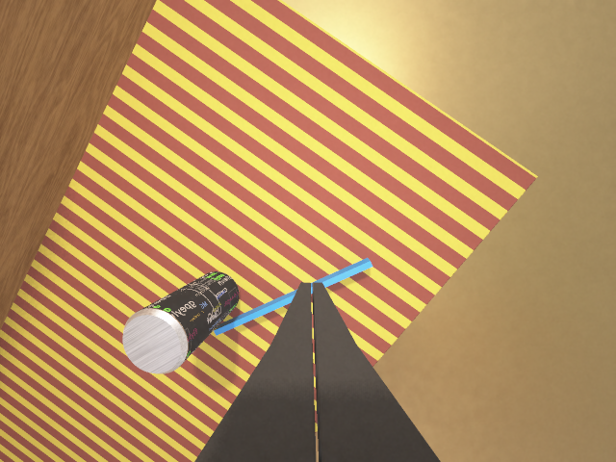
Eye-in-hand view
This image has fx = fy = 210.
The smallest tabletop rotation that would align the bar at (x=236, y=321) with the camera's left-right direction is 27°.
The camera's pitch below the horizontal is 81°.
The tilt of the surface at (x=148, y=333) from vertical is 90°.
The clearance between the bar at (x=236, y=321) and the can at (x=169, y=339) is 11 mm.
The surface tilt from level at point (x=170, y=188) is 0°.
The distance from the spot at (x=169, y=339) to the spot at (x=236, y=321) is 112 mm.
